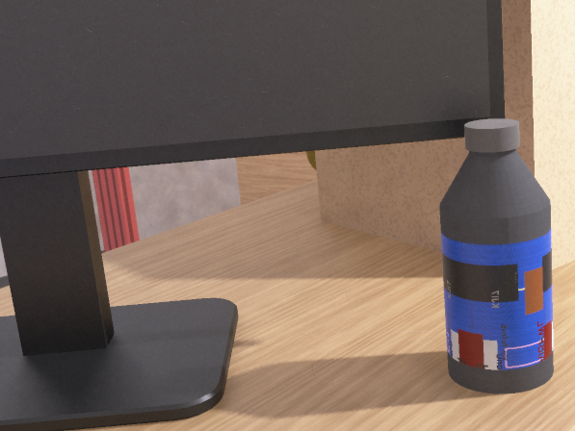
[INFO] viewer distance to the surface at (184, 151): 21.5 inches
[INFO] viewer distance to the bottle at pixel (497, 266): 18.7 inches
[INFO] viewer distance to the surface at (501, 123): 19.0 inches
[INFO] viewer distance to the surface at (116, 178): 96.7 inches
